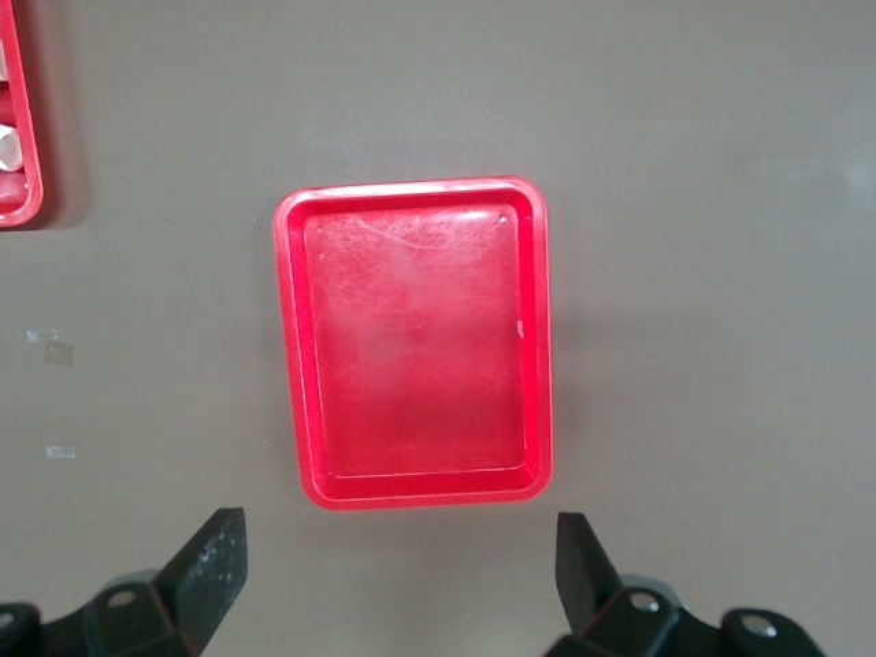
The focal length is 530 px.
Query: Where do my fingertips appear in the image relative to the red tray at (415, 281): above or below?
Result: below
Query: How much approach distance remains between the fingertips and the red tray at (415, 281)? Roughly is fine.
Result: 40 centimetres
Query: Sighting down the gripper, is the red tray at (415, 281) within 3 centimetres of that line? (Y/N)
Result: N
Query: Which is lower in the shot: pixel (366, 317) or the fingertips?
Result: the fingertips
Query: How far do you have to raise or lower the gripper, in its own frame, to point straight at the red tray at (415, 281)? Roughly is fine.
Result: up 7 centimetres
